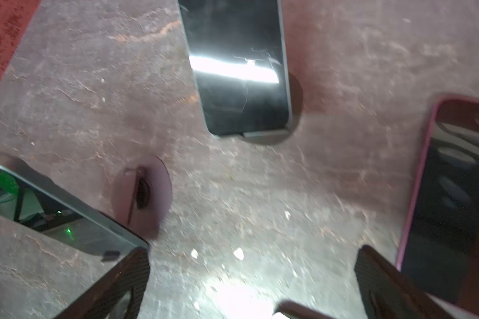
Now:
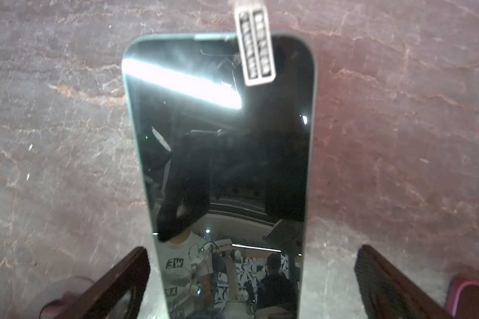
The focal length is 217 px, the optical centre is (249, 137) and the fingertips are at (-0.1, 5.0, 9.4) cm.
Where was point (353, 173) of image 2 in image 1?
[344, 44]
